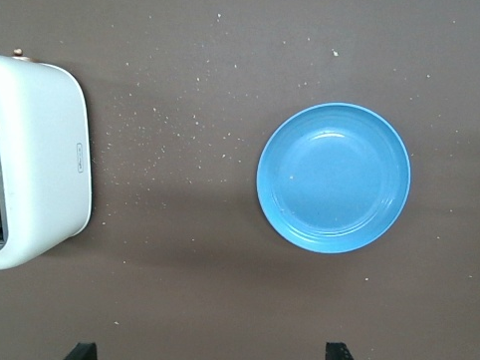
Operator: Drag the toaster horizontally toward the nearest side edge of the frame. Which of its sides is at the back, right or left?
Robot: right
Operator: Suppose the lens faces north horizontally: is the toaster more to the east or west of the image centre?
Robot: west
